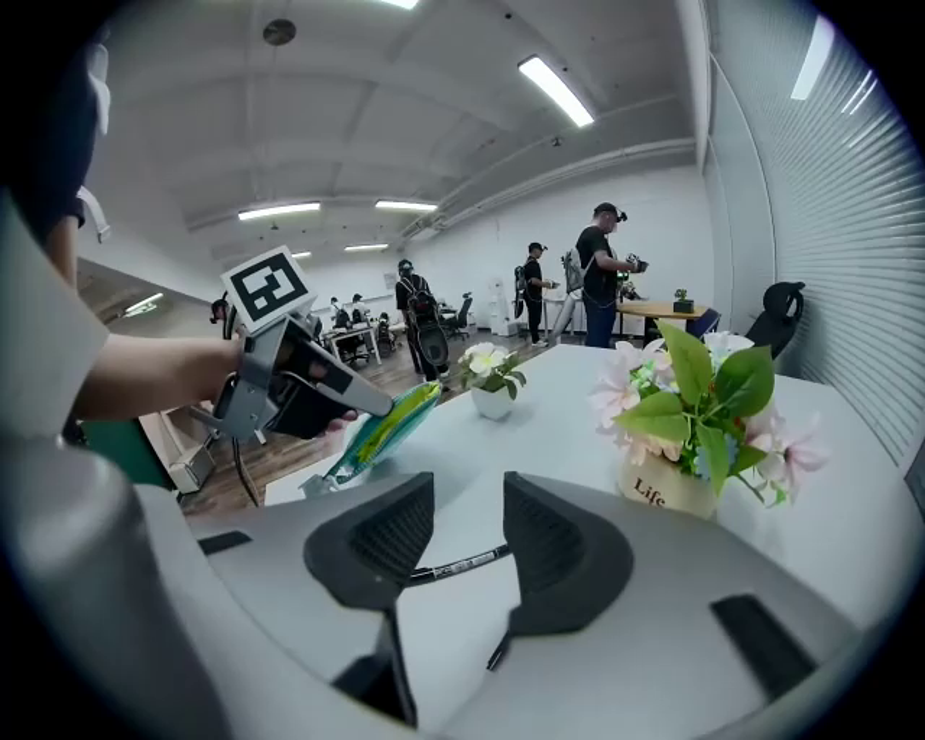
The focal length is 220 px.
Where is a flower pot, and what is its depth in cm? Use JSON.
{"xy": [496, 405], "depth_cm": 40.0}
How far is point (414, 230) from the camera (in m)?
5.087
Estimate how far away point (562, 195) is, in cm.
290.6
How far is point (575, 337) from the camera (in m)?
3.475
